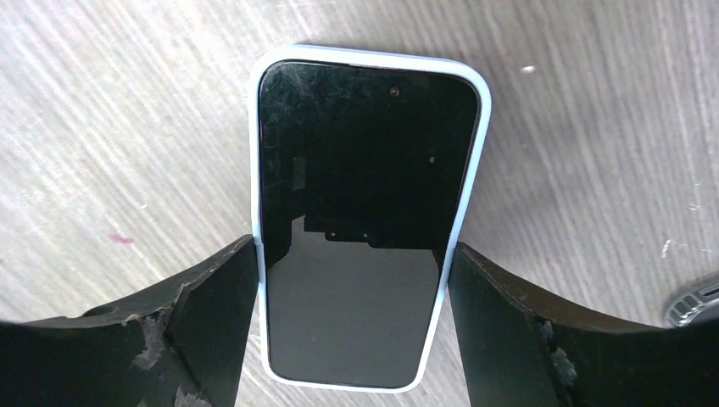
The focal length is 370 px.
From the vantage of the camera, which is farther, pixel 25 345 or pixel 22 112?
pixel 22 112

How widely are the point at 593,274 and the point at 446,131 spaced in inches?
3.82

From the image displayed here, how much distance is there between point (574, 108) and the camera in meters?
0.126

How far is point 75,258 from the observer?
0.549ft

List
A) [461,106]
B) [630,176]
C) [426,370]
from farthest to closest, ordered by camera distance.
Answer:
[426,370] → [630,176] → [461,106]

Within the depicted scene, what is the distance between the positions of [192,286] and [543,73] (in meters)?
0.126

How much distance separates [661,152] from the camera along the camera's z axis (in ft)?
0.430

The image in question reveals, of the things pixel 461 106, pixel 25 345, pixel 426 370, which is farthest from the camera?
pixel 426 370

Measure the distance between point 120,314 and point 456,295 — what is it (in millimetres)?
101

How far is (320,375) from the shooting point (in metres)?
0.172

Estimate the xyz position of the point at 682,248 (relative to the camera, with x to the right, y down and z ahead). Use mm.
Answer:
(131, 18, 147)

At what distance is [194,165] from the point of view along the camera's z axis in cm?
14.4

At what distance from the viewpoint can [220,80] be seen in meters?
0.129

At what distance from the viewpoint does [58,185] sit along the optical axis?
0.496 ft

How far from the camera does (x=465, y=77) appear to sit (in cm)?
10.9

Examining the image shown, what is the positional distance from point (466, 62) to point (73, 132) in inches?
5.89

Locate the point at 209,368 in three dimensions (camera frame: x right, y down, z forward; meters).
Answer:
(-0.040, 0.043, 0.096)

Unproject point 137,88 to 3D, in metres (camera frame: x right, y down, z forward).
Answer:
(-0.081, -0.042, 0.132)

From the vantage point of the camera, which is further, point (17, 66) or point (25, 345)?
point (17, 66)

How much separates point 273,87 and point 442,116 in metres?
0.053

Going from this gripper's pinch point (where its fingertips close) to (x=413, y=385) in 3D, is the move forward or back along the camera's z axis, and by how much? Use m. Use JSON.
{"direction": "forward", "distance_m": 0.024}

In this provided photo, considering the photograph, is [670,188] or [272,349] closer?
[670,188]

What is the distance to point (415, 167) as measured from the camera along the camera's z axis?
123 millimetres

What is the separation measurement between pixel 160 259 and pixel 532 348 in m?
0.155

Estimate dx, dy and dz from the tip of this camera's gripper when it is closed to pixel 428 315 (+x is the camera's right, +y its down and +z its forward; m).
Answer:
(0.031, 0.029, 0.002)

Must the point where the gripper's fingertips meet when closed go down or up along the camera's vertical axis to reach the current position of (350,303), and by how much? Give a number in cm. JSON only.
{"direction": "down", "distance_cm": 2.4}

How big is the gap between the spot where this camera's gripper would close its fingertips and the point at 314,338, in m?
0.047
